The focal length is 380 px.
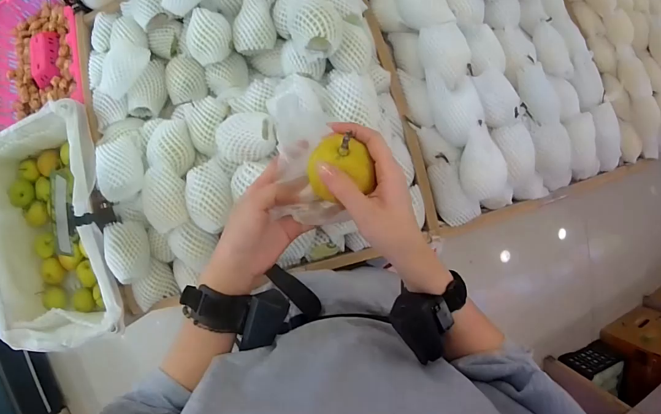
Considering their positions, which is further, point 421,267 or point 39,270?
point 39,270

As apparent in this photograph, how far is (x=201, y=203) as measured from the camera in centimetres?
52.0

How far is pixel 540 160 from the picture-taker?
2.032 ft

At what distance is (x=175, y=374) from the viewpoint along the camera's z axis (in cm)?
32.1

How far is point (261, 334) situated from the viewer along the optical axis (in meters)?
0.341

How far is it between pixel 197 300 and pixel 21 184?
0.644m

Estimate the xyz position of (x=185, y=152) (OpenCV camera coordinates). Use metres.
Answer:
(-0.232, -0.090, 0.572)

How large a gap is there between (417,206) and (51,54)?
0.872 metres

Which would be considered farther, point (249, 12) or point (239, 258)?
point (249, 12)

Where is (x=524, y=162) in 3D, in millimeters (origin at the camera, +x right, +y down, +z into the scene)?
(351, -80, 609)

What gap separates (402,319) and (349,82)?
1.149ft

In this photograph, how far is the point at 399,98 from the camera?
0.644 meters

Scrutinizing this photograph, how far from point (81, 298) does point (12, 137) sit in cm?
38.2

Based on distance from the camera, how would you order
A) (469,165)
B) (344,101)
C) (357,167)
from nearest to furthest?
(357,167)
(344,101)
(469,165)

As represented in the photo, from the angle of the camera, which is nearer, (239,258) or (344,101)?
(239,258)

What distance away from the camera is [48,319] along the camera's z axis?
54.3cm

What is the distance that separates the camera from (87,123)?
57.1 centimetres

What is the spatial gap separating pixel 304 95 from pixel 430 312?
338 millimetres

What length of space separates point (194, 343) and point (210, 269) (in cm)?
7.7

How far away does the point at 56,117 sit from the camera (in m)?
0.559

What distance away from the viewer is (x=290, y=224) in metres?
0.374

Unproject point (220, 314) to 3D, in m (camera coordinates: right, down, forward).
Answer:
(-0.103, 0.103, 0.340)

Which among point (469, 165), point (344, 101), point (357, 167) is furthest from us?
point (469, 165)
